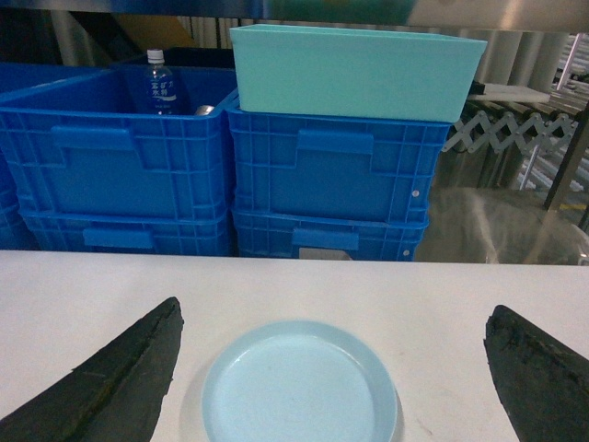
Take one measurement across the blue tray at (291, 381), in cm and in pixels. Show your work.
Actual span ≈ 18.9 cm
Edges: (204, 381), (391, 381)
Span in pixels = 391 − 204 = 187 px
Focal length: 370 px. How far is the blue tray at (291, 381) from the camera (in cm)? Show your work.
Distance from the camera = focal length × actual span / span in pixels = 370 × 18.9 / 187 = 37.4 cm
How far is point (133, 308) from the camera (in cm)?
46.5
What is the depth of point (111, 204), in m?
0.546
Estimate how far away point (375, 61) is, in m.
0.456
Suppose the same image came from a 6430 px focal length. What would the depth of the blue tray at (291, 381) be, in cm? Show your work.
Distance from the camera = focal length × actual span / span in pixels = 6430 × 18.9 / 187 = 649.9 cm
